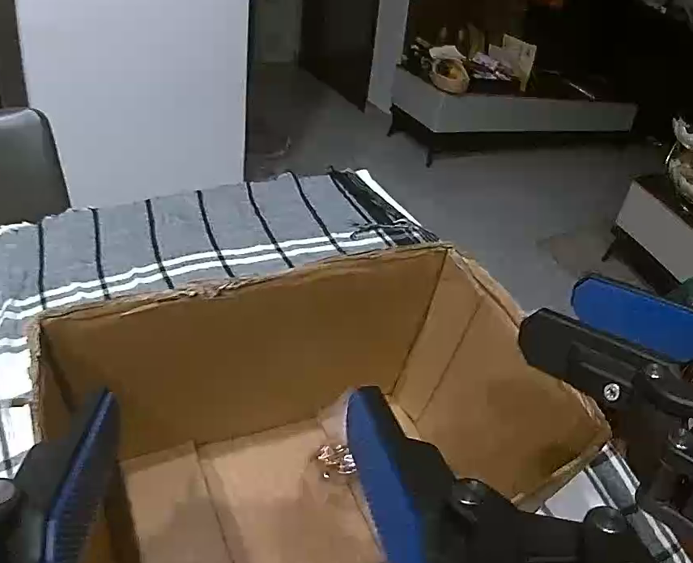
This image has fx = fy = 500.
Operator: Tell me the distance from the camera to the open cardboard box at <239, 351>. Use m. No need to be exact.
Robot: Around 0.3 m
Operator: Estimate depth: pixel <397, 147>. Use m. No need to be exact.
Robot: Around 2.5 m
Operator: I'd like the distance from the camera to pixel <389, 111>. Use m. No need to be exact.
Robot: Around 2.6 m
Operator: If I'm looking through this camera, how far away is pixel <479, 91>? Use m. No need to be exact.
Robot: Around 2.2 m
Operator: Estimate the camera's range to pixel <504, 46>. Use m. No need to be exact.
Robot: Around 2.3 m
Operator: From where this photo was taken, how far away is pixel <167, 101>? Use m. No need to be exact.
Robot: Around 1.2 m
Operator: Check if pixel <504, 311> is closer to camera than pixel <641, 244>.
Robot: Yep
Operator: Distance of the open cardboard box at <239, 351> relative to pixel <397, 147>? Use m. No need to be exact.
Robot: Around 2.3 m
